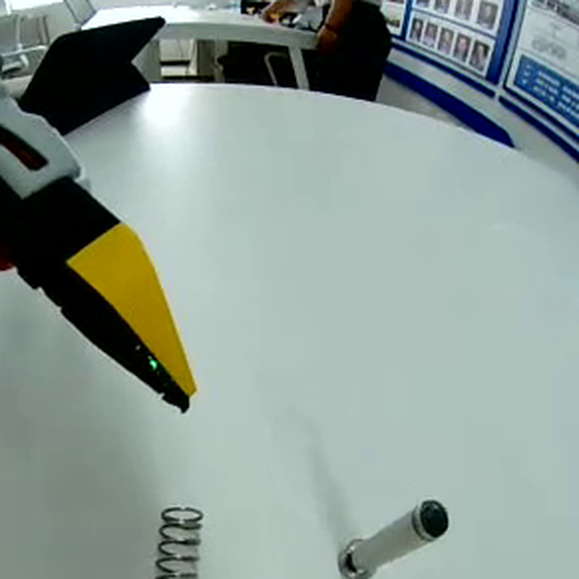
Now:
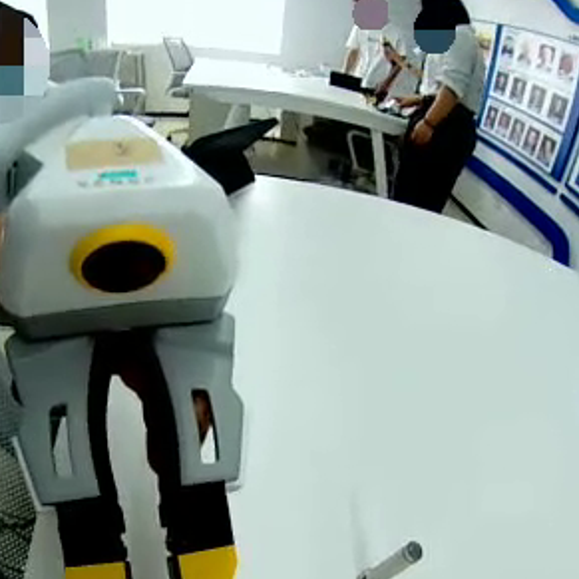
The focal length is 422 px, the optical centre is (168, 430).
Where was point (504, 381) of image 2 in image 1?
[485, 260]
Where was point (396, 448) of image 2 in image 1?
[366, 351]
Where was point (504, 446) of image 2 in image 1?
[505, 337]
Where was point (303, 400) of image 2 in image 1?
[219, 303]
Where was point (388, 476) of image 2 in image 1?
[361, 391]
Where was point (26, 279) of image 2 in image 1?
moved
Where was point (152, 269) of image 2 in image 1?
moved
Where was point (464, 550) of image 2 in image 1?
[486, 485]
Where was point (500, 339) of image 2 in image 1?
[468, 216]
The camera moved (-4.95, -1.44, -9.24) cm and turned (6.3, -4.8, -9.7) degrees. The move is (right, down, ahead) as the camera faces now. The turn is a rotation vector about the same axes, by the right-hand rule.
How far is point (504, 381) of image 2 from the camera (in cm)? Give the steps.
Same point in image 1: (485, 260)
Lens distortion: too large to triangulate
Depth: about 33.6 cm
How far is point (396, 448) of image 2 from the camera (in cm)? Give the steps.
Same point in image 1: (366, 351)
Lens distortion: too large to triangulate
Depth: about 28.7 cm
